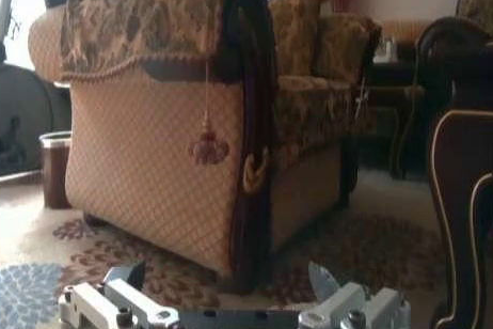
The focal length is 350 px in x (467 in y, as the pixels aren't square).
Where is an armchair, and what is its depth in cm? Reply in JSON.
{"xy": [207, 154], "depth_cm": 77.8}
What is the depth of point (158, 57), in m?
0.833
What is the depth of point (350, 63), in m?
1.492
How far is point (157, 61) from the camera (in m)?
0.846
